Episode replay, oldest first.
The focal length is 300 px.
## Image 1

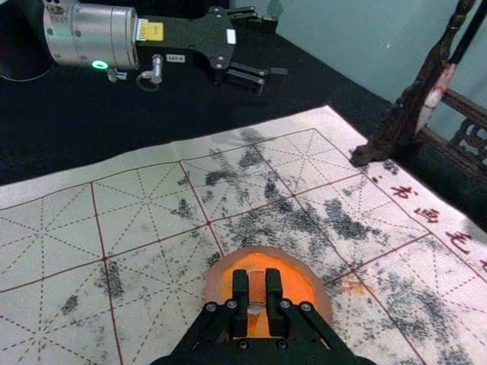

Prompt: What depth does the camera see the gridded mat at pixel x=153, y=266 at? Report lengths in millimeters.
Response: Close to 260 millimeters.

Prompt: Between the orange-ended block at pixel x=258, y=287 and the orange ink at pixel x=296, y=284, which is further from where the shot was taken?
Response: Farther: the orange ink

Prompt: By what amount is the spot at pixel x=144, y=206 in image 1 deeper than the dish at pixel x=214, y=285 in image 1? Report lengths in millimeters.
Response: I'd say 68 millimeters.

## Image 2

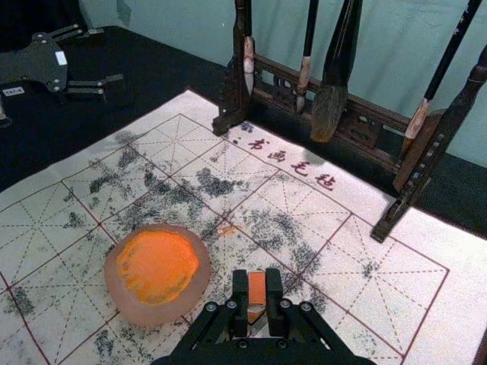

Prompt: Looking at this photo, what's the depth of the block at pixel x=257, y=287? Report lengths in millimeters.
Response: About 161 millimeters.

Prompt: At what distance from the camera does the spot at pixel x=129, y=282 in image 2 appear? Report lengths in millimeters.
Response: Looks like 271 millimeters.

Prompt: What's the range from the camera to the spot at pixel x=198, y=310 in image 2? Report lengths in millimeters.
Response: Approximately 266 millimeters.

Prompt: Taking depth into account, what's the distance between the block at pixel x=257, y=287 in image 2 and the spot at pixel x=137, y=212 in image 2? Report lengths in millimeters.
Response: Best guess: 223 millimeters.

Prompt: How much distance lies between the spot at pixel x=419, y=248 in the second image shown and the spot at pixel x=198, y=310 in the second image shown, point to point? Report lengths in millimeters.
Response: Roughly 221 millimeters.

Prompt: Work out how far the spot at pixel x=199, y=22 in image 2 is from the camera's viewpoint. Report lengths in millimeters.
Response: Close to 555 millimeters.

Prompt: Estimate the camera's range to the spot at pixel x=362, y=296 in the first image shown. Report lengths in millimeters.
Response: Approximately 247 millimeters.

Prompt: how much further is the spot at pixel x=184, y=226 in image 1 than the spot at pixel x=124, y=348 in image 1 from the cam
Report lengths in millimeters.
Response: Close to 78 millimeters.

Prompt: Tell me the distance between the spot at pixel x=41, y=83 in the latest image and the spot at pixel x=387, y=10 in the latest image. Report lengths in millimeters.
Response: Around 390 millimeters, point to point.

